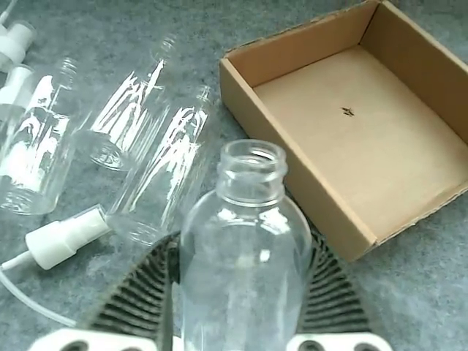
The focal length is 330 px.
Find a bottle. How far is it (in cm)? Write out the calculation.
Location: (246, 239)
Edge pixels: (180, 245), (311, 245)
Span in the image = 311 - 180 = 131 px
True span ~ 4.3 cm
Depth = focal length * true span / span in the image = 330 * 4.3 / 131 = 10.8 cm
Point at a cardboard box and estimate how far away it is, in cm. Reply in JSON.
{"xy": [360, 94], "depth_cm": 27.1}
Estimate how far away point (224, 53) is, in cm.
28.5
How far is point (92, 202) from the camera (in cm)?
21.1
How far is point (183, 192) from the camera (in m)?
0.22
